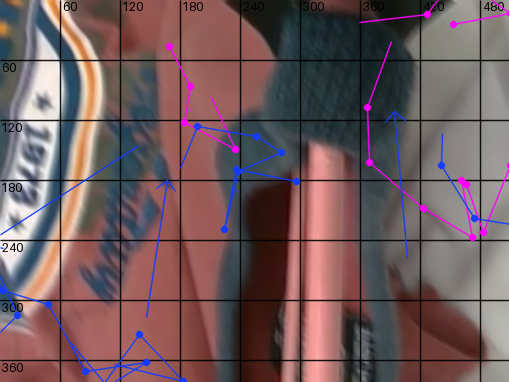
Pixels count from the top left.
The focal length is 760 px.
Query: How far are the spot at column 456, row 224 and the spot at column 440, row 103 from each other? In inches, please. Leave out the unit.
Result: 1.9
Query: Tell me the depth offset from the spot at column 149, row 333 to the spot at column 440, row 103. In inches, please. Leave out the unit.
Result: 1.5
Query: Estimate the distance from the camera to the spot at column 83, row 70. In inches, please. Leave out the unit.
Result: 11.8
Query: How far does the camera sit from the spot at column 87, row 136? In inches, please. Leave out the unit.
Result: 11.8
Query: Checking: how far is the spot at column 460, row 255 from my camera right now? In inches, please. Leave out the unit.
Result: 11.3
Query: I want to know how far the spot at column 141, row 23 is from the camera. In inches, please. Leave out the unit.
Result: 11.7
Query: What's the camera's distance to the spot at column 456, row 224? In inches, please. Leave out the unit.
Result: 11.3
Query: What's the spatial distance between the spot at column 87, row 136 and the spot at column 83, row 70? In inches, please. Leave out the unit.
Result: 1.0
